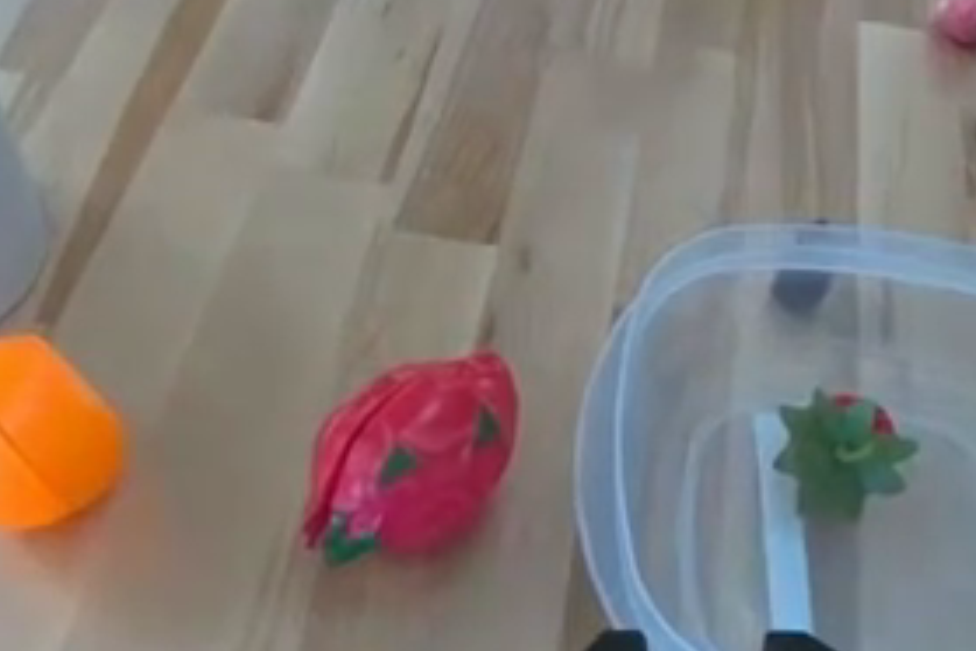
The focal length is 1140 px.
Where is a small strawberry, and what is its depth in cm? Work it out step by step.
Pixel: (837, 453)
Opposite edges: (813, 394), (868, 496)
Size in pixels = sqrt((868 - 813)^2 + (496 - 394)^2) = 116 px
Real size: about 3.9 cm
Depth = focal length * real size / size in pixels = 1140 * 3.9 / 116 = 38.3 cm
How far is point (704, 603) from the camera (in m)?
0.335
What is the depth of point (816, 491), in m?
0.359
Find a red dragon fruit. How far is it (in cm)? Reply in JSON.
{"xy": [414, 453], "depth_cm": 30.1}
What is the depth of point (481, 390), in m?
0.315
